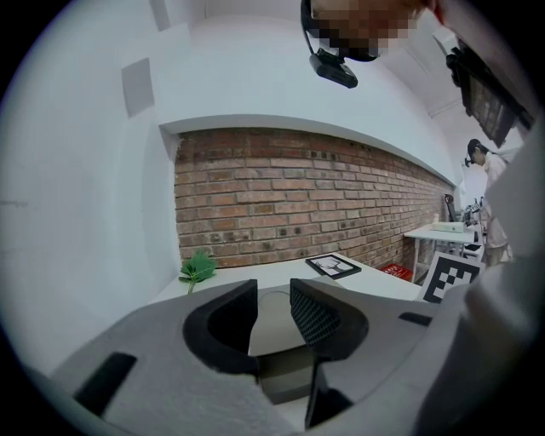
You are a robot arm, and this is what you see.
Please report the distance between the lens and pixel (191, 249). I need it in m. It's about 0.533 m away.
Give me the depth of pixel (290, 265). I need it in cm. I'd say 56.8 cm.
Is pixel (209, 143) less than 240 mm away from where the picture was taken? No
